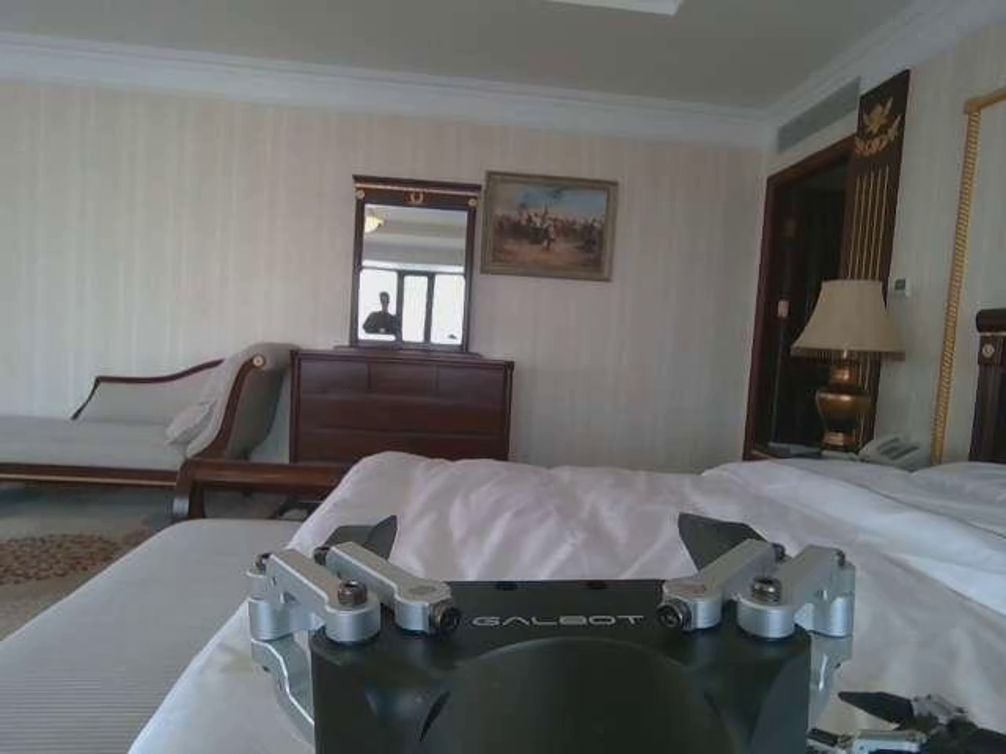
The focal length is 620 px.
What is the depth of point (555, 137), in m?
3.744
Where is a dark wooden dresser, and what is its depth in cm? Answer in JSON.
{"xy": [362, 401], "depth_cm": 325.6}
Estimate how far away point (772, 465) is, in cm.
173.9
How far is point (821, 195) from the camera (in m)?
3.640
